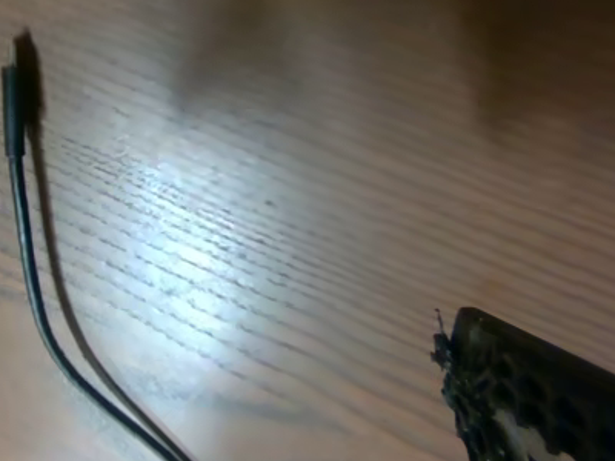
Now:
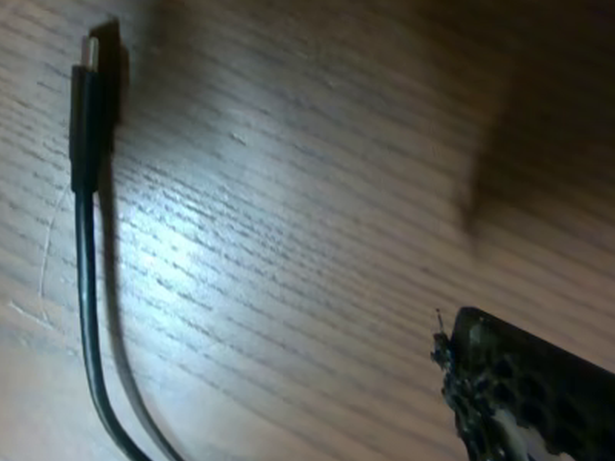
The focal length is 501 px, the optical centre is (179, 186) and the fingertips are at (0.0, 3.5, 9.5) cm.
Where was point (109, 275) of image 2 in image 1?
[47, 229]
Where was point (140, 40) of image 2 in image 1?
[46, 43]
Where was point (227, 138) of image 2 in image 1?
[113, 111]
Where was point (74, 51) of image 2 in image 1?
[4, 55]
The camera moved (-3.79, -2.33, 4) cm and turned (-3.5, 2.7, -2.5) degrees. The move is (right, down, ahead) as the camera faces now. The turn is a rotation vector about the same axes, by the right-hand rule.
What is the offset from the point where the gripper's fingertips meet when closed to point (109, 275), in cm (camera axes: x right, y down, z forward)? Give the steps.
In image 1: (47, 229)
Lens distortion: small
Without the rotation = (47, 229) rotated by (3.5, -2.7, 2.5) degrees = (21, 192)
Shift in x = 21 - 109 = -88 px
Pixels from centre = 21 - 179 = -158 px
Depth = (focal length * move right - pixels from centre * move ahead) / shift = (501 * (-3.79) - (-158) * 4) / (-88) = (-1898.79 - (-632)) / (-88) = -1266.79 / (-88) = 14.4 cm
Right of the camera = (x - centre x) * depth / focal length = (109 - 179) * 14.4 / 501 = -2.0 cm
Down from the camera = (y - centre y) * depth / focal length = (275 - 186) * 14.4 / 501 = 2.6 cm
From the fingertips = (right, down, depth) - fingertips = (-2.0, 2.6, 14.4) - (0.0, 3.5, 9.5) = (-2.0, -0.9, 4.9) cm
Would the fingertips close on that exact spot? no
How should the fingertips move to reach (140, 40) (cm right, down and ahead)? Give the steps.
In image 1: (46, 43)
Lens distortion: small
Without the rotation = (46, 43) rotated by (3.5, -2.7, 2.5) degrees = (25, 1)
Shift in x = 25 - 140 = -115 px
Pixels from centre = 25 - 179 = -154 px
Depth = (focal length * move right - pixels from centre * move ahead) / shift = (501 * (-3.79) - (-154) * 4) / (-115) = (-1898.79 - (-616)) / (-115) = -1282.79 / (-115) = 11.2 cm
Right of the camera = (x - centre x) * depth / focal length = (140 - 179) * 11.2 / 501 = -0.9 cm
Down from the camera = (y - centre y) * depth / focal length = (40 - 186) * 11.2 / 501 = -3.3 cm
From the fingertips = (right, down, depth) - fingertips = (-0.9, -3.3, 11.2) - (0.0, 3.5, 9.5) = (-0.9, -6.8, 1.7) cm
Would the fingertips close on that exact spot? no
